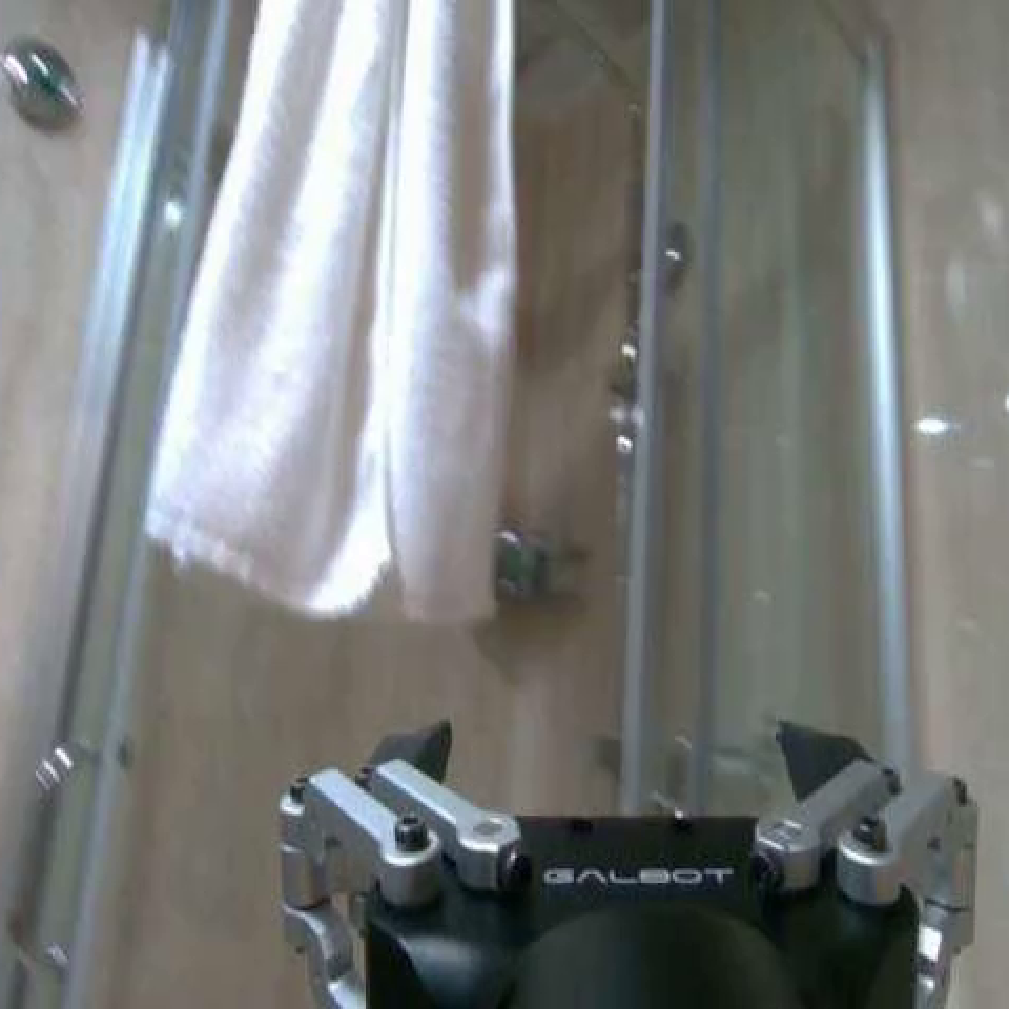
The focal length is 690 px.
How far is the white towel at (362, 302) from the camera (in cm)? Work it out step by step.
Physical size ≈ 21.8 cm
Edges: (194, 290), (511, 314)
Size in the image = √((511 − 194)² + (314 − 290)²) = 318 px
Depth = focal length × physical size ÷ size in the image = 690 × 21.8 ÷ 318 = 47.3 cm
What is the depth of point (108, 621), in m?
0.702
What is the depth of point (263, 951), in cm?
113.2
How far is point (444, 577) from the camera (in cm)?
48.5
